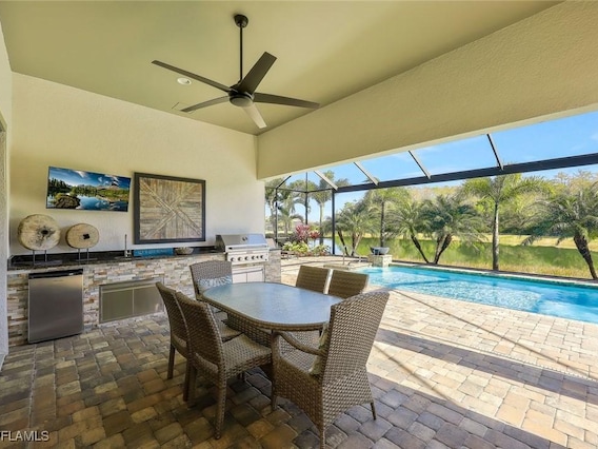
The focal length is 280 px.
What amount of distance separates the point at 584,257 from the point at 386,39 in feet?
27.2

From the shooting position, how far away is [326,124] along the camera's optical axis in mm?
4816

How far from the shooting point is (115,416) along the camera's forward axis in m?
2.19

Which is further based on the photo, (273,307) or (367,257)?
(367,257)

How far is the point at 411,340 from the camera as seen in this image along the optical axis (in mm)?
3450

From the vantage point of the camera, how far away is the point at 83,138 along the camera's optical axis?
4.43 meters

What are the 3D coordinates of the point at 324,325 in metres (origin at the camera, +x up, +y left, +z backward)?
(-0.71, -0.19, -1.99)

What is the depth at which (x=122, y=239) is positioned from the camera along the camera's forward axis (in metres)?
4.75

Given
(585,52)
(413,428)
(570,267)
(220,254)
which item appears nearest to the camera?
(413,428)

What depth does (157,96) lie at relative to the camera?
4.49 m

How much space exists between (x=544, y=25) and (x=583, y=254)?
744cm

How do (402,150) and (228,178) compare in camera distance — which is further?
(228,178)

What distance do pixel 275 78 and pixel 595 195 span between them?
861cm

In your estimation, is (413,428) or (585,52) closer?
(413,428)

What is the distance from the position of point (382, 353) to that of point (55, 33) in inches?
191

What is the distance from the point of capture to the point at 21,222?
12.2 feet

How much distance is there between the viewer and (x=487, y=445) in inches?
70.4

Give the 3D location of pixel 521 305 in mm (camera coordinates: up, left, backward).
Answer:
(-1601, -4444, -5411)

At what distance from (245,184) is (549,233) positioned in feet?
27.9

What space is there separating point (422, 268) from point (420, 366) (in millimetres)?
6935

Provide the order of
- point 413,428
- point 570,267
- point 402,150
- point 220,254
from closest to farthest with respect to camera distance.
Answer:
point 413,428 < point 402,150 < point 220,254 < point 570,267

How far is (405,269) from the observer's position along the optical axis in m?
9.29

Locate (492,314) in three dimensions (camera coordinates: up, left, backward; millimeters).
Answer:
(-1433, -3090, -4359)
